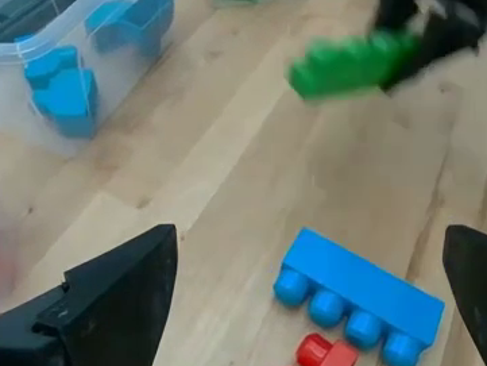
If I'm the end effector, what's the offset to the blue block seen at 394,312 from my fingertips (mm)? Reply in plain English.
Your fingertips get to the blue block seen at 394,312 if you move the hand 90 millimetres to the right, 160 millimetres down and 186 millimetres forward.
